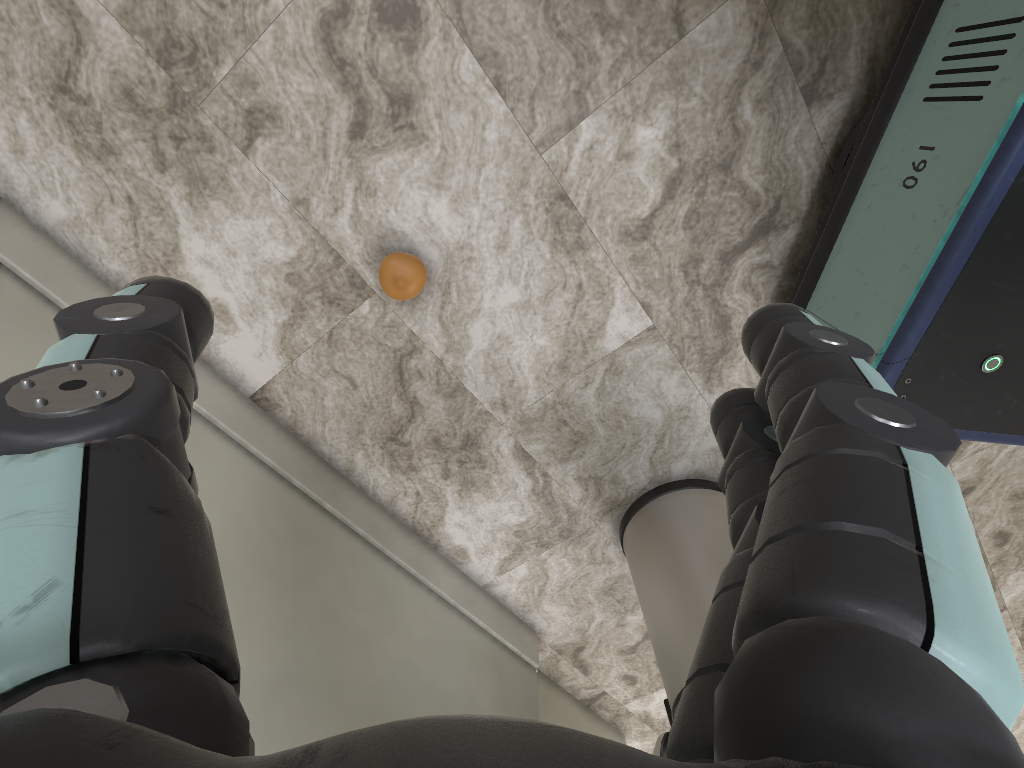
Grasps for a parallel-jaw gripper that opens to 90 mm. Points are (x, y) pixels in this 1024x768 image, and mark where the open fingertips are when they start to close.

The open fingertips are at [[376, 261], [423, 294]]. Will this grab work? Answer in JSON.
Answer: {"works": true}

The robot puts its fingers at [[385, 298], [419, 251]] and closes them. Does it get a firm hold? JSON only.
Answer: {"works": true}

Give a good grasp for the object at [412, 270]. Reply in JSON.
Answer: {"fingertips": [[375, 259], [429, 290]]}

